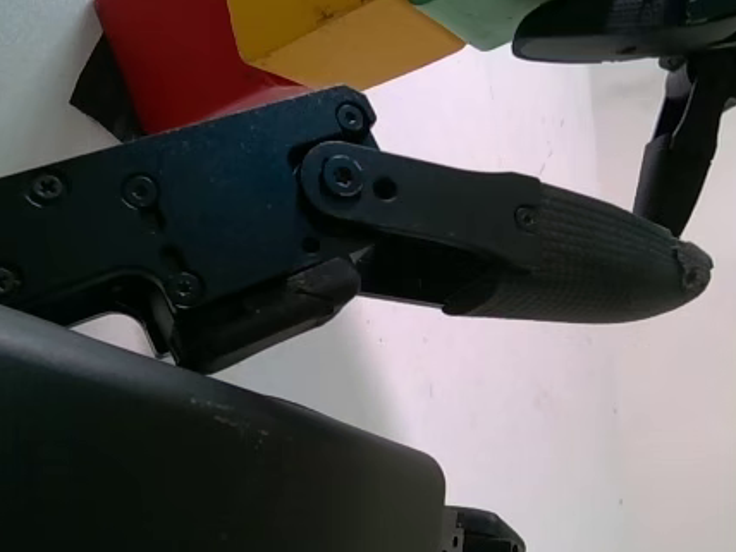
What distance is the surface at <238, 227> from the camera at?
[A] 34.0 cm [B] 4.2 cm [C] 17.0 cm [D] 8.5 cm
[D] 8.5 cm
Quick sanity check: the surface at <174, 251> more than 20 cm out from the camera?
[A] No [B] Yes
[A] No
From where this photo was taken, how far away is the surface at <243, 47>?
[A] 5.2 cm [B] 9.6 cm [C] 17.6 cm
[C] 17.6 cm
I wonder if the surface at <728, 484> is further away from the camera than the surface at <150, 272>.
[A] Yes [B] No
[A] Yes
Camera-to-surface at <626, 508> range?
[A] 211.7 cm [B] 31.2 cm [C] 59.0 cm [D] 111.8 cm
[C] 59.0 cm
